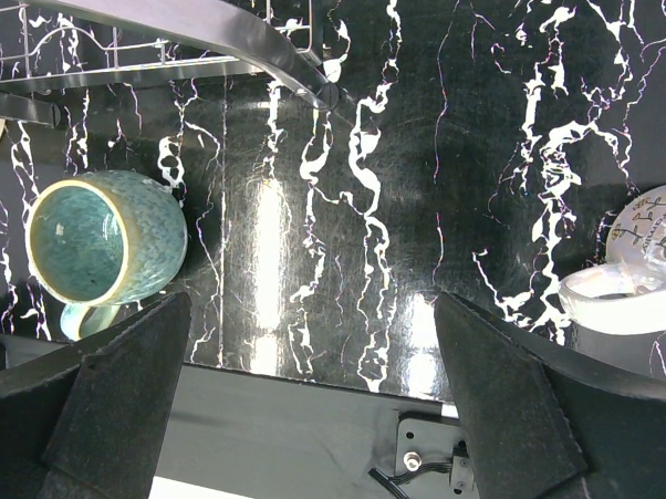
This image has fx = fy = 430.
Starting from the handle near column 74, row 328, which way in the image do you go to reach the teal mug: up or down?
Answer:
up
Is rightward gripper motion going to take it away from the teal mug?
Answer:
Yep.
Tell me: does a rightward step of the gripper take it away from the handle?
Answer:
Yep.
